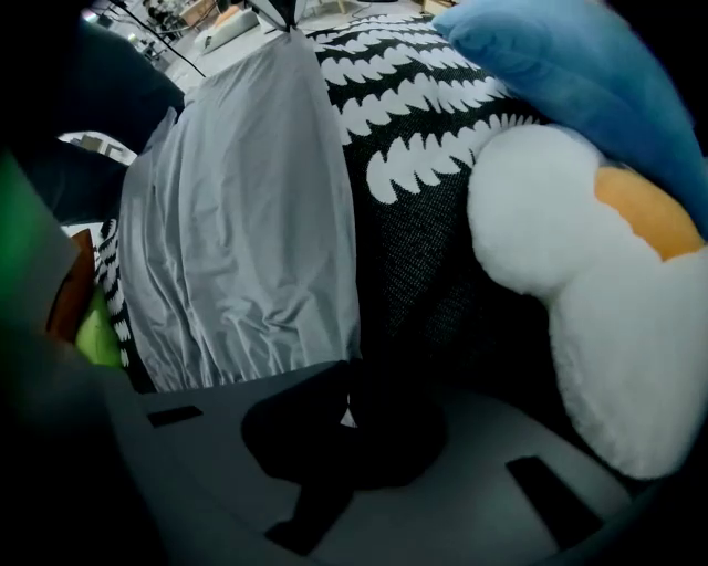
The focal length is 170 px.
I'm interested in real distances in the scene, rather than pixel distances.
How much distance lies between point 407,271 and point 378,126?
4.10 inches

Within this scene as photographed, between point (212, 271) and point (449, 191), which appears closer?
point (449, 191)

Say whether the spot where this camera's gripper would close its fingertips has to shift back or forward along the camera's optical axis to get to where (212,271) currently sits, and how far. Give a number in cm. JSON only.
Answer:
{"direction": "forward", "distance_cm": 2.3}

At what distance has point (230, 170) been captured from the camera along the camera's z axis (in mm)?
116

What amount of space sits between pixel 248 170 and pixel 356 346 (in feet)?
0.542

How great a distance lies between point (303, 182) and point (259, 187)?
36 mm

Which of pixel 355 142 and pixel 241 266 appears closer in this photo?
pixel 355 142

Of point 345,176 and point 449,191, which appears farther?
point 345,176

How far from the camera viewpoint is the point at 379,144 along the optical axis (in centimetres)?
9.4

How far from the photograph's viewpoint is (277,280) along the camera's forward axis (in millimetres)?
113

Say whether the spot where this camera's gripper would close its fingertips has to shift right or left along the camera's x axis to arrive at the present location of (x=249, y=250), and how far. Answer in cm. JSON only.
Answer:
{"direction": "left", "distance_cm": 7.4}

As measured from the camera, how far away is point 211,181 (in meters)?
0.122

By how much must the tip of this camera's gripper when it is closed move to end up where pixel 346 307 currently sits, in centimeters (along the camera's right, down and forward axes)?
(0.3, -3.5, 0.2)

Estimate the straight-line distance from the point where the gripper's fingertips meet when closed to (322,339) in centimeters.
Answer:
2.0

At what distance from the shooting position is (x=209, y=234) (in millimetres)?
128

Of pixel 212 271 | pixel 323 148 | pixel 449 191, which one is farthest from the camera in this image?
pixel 212 271

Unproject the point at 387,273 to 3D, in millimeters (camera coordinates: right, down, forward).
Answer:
(22, -5, 104)

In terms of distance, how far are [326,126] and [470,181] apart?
0.355 ft

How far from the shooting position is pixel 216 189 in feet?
0.397

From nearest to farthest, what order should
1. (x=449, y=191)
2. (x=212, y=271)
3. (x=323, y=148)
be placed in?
1. (x=449, y=191)
2. (x=323, y=148)
3. (x=212, y=271)

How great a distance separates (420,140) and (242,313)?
0.187 metres

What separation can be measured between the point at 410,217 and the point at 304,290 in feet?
0.286

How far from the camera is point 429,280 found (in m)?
0.107

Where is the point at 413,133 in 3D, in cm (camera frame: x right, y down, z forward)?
(4.0, -9.9, 8.7)

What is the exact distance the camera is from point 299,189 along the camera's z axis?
11.9cm

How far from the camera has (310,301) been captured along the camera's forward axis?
0.117m

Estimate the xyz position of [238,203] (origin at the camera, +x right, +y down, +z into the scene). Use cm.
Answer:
(-9.7, -6.5, 11.8)
